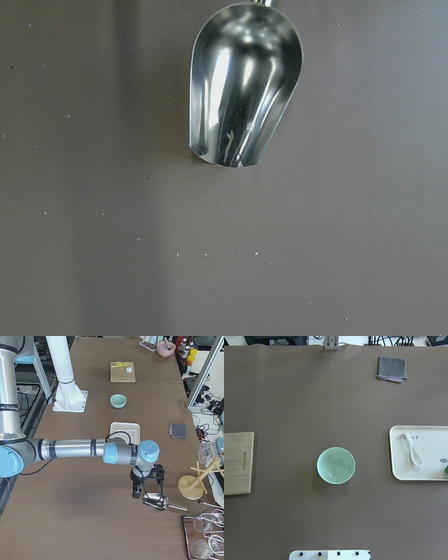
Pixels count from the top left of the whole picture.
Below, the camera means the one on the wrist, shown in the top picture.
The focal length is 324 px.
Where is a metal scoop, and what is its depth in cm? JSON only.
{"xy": [245, 91], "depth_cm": 30.1}
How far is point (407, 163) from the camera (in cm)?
33.6
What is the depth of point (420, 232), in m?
0.343
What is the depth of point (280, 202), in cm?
33.3
